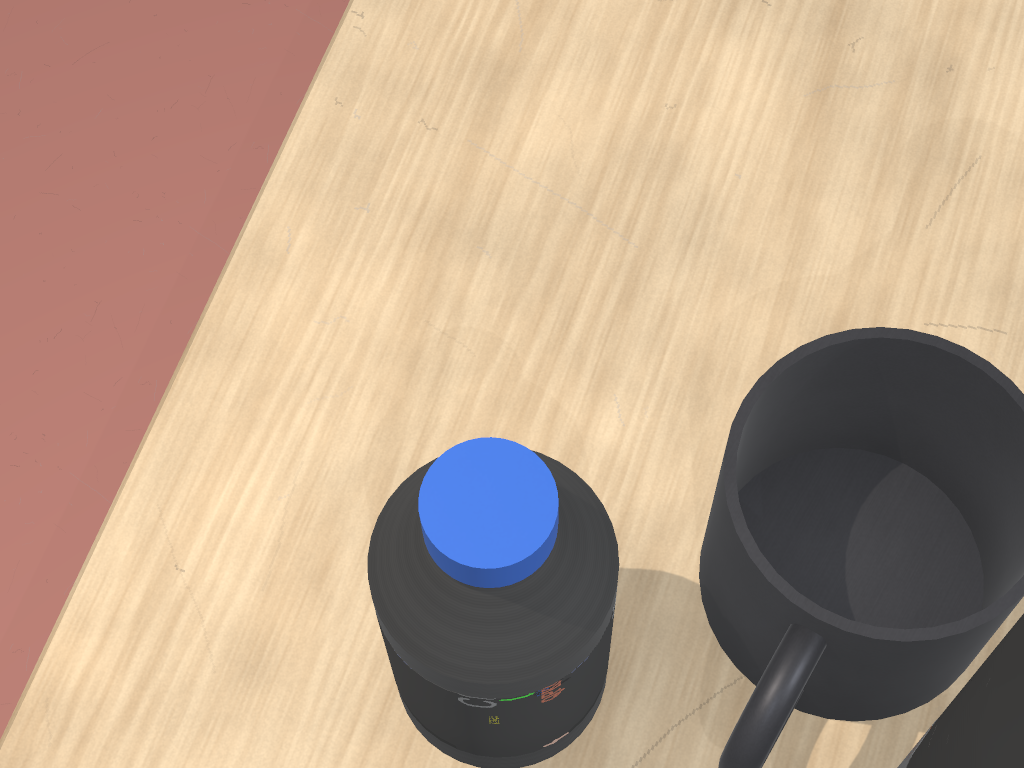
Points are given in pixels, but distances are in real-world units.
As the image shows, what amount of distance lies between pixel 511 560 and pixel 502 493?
0.015 m

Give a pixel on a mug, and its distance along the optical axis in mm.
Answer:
(863,529), 506 mm

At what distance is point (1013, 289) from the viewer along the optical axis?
0.542m

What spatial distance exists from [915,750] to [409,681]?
0.480ft

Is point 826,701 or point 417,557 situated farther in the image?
point 826,701

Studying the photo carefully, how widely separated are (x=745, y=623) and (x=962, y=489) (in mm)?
82

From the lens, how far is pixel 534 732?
451 millimetres

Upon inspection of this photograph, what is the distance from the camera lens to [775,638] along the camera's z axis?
450 mm

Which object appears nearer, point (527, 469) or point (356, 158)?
point (527, 469)

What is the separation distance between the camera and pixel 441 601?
395 millimetres

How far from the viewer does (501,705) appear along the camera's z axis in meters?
0.421

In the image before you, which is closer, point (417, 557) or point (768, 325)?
point (417, 557)

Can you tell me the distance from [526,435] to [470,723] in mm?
110

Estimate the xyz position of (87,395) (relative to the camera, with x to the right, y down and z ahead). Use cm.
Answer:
(-31.2, 0.8, 131.0)

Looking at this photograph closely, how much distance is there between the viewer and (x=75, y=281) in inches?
53.15

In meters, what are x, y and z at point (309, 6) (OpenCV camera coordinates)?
(-0.165, -0.307, 1.452)

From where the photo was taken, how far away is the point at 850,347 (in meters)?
0.455

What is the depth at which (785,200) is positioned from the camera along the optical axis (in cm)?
55.6
